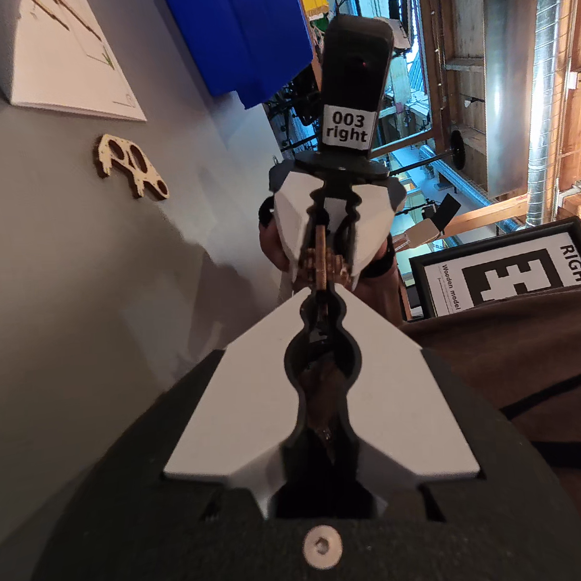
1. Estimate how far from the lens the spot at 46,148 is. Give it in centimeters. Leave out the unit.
14.1
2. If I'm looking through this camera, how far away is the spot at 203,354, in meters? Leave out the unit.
0.189
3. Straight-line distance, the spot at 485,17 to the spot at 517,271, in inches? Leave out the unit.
162.1
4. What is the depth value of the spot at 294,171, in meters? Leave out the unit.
0.235
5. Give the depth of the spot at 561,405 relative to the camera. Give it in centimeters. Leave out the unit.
23.6
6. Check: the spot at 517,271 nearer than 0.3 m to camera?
No.
